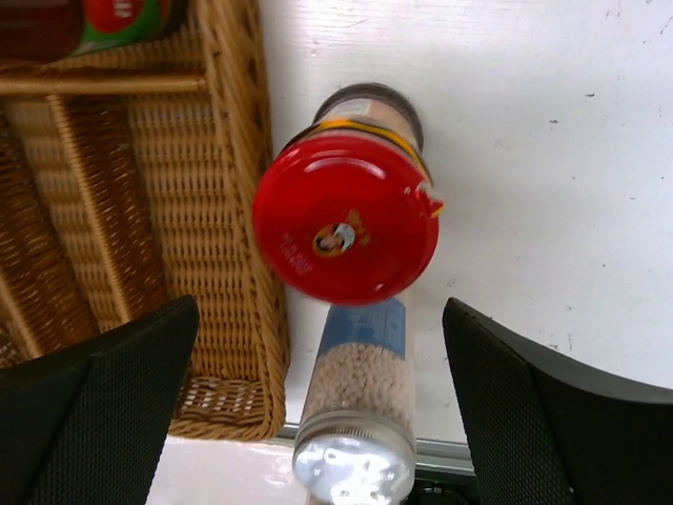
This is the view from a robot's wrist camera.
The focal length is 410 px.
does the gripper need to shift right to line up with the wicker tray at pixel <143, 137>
No
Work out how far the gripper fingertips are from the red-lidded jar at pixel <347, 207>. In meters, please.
0.037 meters
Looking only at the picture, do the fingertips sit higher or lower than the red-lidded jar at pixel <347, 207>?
Lower
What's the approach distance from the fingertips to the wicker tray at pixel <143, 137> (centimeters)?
15.0 centimeters
